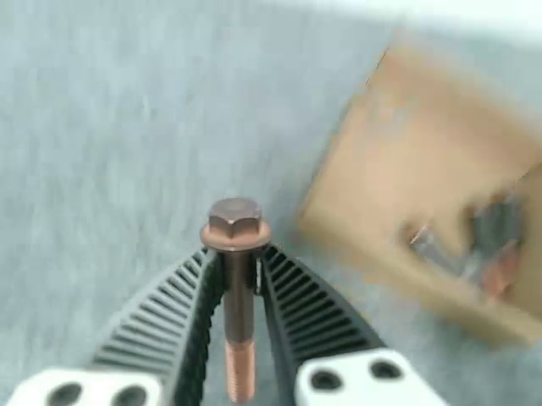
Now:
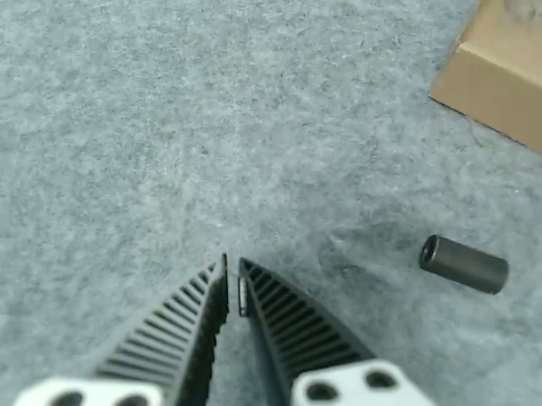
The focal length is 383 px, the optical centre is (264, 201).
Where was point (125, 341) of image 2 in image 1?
on the gripper
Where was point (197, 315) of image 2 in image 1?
on the gripper
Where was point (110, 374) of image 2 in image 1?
on the gripper
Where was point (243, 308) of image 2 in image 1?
on the gripper
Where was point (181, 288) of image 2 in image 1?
on the gripper
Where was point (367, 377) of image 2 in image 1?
on the gripper
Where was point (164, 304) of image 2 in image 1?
on the gripper
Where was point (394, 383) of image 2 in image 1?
on the gripper
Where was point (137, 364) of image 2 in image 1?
on the gripper
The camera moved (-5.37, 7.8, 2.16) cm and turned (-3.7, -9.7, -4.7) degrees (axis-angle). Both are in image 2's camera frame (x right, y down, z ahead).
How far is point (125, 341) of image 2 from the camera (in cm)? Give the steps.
Same point in image 1: it moves with the camera, so can't triangulate
Depth by eye ≈ 8.8 cm
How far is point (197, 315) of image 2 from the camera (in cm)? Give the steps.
Same point in image 1: it moves with the camera, so can't triangulate
Depth by eye ≈ 9.8 cm
